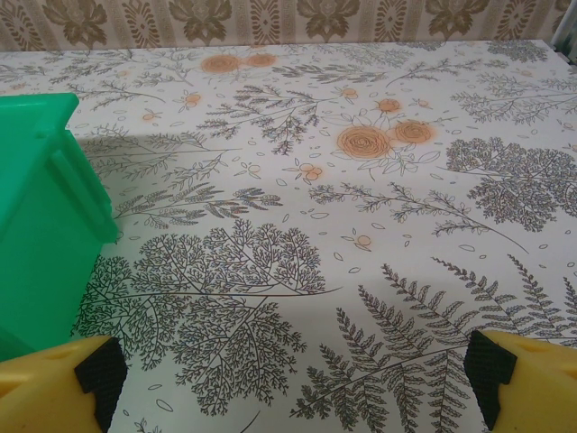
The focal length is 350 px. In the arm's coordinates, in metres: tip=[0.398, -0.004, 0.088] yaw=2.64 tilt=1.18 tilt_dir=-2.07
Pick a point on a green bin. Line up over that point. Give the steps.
Green bin: pixel (57, 223)
Going straight down, the gripper lands at: (299, 418)
Offset right in the image ≈ -0.109 m
Offset up in the image ≈ 0.072 m
Image right, in the arm's axes = (cos(yaw), sin(yaw)) = (cos(2.64), sin(2.64)) = (-0.877, 0.481)
Image up, in the arm's axes = (-sin(yaw), cos(yaw)) = (-0.481, -0.877)
Move = offset right × image right + offset up × image up = -0.109 × (-0.877, 0.481) + 0.072 × (-0.481, -0.877) = (0.061, -0.116) m
Target = tip + move = (0.398, -0.004) + (0.061, -0.116) = (0.459, -0.120) m
Length of the move = √(0.061² + (-0.116)²) = 0.131 m
Lined up before moving (within 0.02 m)? 0.131 ≥ 0.02, so no
